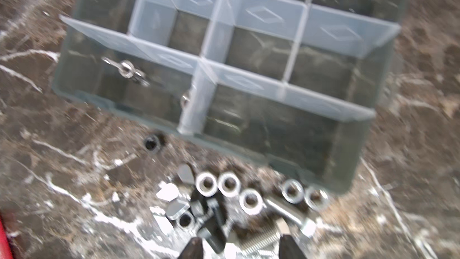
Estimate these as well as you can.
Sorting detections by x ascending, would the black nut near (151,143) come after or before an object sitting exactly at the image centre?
Before.
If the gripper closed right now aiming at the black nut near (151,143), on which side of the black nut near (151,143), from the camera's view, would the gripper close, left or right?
Right.
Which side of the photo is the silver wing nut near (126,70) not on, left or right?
Right.
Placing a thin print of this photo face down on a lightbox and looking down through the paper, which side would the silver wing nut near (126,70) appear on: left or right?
Right.
